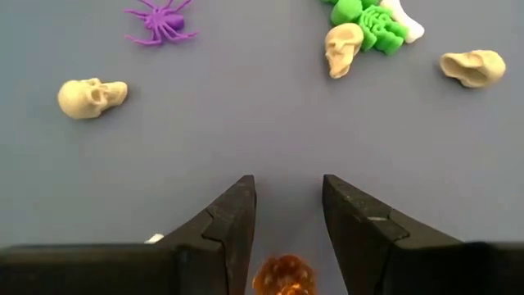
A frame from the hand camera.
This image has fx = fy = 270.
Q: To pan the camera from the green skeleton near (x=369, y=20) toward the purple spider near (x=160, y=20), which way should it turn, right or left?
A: Left
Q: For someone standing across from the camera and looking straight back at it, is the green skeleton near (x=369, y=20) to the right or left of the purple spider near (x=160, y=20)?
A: Left
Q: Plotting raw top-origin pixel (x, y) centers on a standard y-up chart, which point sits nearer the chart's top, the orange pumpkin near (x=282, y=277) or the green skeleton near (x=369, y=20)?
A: The orange pumpkin
